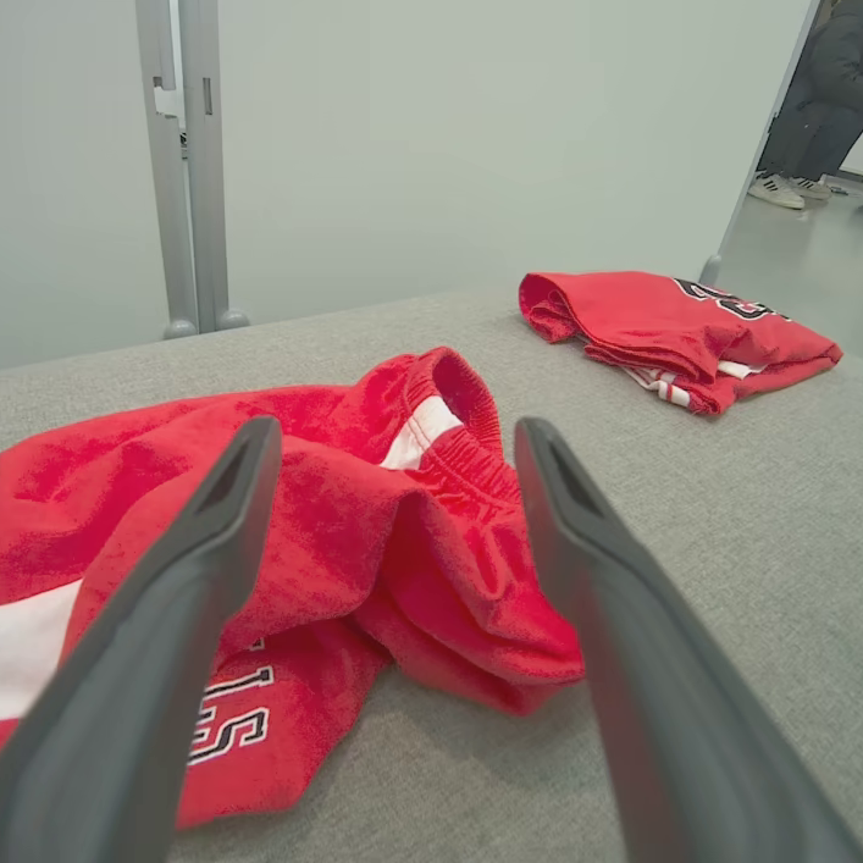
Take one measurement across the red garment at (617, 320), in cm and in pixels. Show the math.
Real size ≈ 21.0 cm
Edges: (520, 287), (796, 382)
Apparent size = √((796 − 520)² + (382 − 287)²) = 292 px
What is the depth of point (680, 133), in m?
1.027
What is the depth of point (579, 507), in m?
0.088
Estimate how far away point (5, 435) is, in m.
0.302
